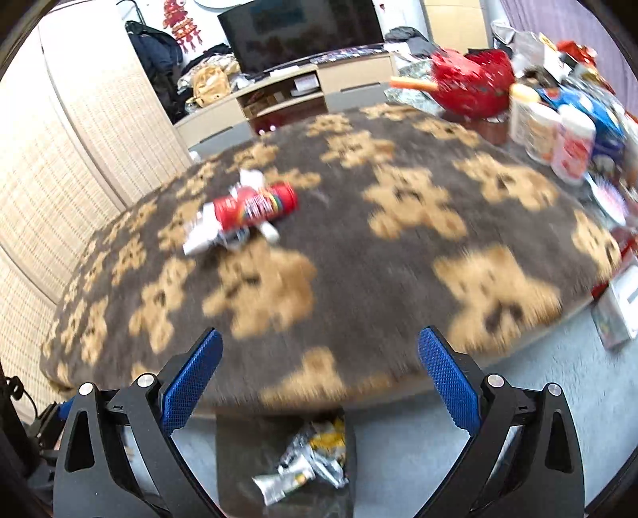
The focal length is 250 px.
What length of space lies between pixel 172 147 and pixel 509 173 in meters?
1.259

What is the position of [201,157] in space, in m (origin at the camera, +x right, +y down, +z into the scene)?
(-0.801, -0.721, 1.440)

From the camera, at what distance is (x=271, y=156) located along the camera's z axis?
0.409 metres

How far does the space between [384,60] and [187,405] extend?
5.502 ft

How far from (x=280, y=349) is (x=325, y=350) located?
0.035 m

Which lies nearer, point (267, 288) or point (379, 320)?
point (379, 320)

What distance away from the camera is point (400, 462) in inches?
14.00

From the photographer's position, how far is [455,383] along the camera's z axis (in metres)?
0.068

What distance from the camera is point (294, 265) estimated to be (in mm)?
224

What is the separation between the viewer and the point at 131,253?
36.2 cm

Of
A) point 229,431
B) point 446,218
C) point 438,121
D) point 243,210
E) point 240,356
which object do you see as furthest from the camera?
point 438,121

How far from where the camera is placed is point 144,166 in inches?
30.75

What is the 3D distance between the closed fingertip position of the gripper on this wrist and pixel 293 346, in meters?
0.056

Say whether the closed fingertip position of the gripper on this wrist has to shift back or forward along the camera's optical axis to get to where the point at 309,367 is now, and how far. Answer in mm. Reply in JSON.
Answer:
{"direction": "forward", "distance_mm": 32}

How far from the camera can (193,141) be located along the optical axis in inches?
53.61

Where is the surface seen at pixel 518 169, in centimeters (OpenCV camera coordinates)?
(26.0, -12.1, 22.1)

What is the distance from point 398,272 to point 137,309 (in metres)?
0.315

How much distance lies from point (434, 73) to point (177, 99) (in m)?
1.781

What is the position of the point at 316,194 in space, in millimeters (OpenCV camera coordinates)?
(-2, -81, 287)

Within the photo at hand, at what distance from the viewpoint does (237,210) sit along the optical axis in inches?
9.48

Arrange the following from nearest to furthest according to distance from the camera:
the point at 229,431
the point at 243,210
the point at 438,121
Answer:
1. the point at 243,210
2. the point at 229,431
3. the point at 438,121

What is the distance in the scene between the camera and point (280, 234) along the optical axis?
25.8cm

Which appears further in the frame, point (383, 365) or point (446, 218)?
point (446, 218)

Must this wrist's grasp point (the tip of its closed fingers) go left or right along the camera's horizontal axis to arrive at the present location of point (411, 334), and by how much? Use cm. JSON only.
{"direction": "right", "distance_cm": 6.3}

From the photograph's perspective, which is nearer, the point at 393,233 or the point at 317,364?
the point at 317,364

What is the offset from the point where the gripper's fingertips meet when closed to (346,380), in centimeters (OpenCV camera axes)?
(1.8, 4.4, 2.4)

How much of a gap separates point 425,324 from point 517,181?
221 millimetres
